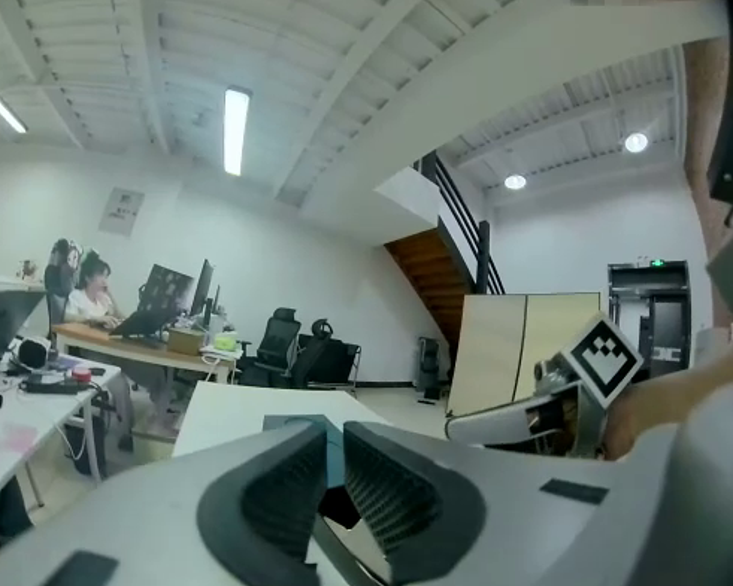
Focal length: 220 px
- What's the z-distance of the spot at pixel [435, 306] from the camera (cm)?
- 591.4 cm.
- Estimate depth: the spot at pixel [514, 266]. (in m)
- 6.958 m.
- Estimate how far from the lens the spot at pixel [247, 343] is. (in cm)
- 288.3 cm.
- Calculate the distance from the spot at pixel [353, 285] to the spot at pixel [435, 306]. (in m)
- 2.502 m.
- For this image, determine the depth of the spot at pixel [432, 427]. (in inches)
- 124.3 in.
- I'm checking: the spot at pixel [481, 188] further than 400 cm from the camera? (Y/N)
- Y.
